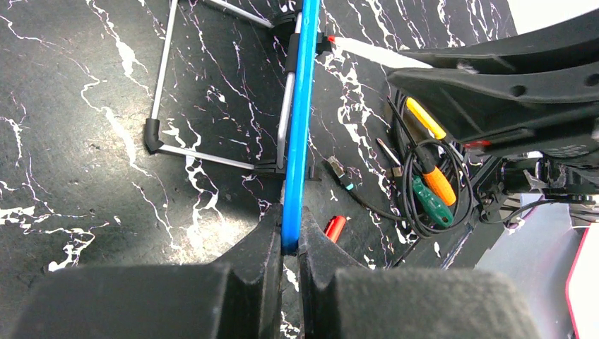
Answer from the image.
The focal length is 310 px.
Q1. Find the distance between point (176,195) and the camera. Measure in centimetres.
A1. 26.4 centimetres

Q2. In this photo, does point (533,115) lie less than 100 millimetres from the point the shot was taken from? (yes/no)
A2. no

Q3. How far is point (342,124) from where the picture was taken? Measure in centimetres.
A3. 36.8 centimetres

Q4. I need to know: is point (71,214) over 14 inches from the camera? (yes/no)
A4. no

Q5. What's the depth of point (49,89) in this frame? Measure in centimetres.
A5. 22.2 centimetres

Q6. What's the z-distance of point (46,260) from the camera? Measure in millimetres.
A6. 216 millimetres

